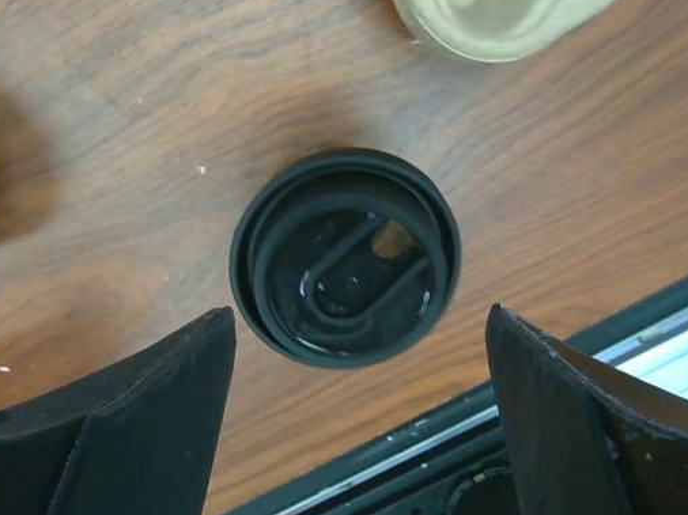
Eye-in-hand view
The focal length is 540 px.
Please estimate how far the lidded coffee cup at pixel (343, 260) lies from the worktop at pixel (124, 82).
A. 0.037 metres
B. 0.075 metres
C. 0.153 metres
C. 0.153 metres
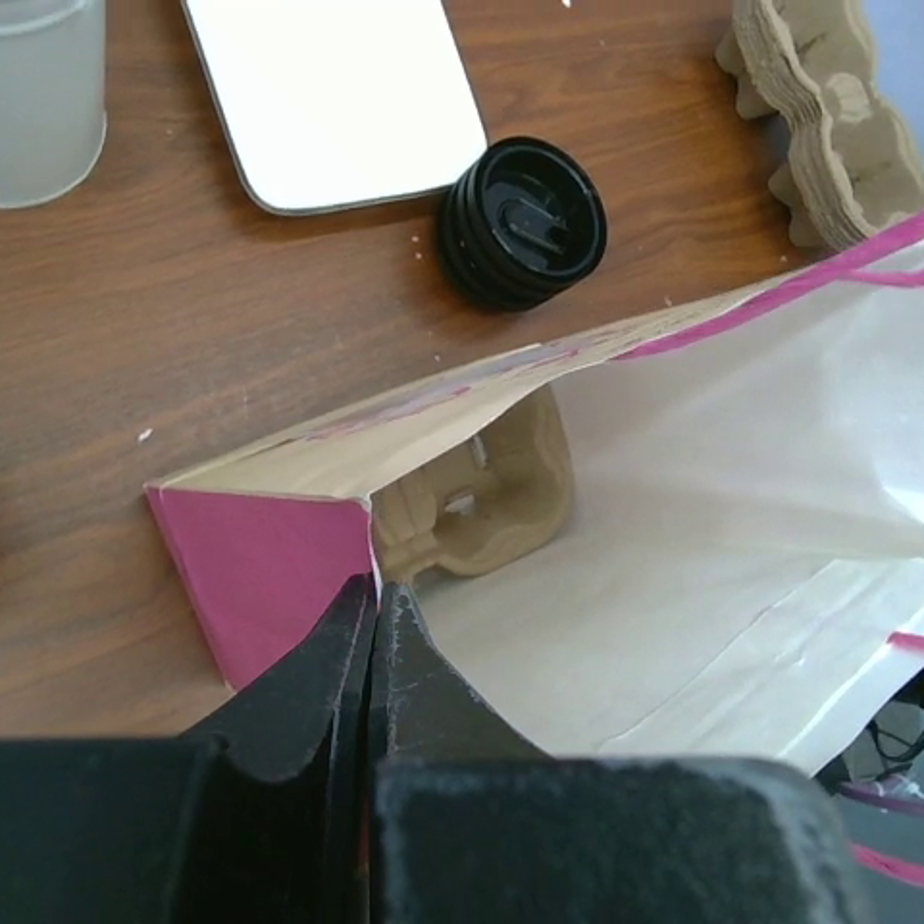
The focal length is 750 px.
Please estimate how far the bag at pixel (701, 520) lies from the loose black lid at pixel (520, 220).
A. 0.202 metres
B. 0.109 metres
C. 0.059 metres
A. 0.202 metres
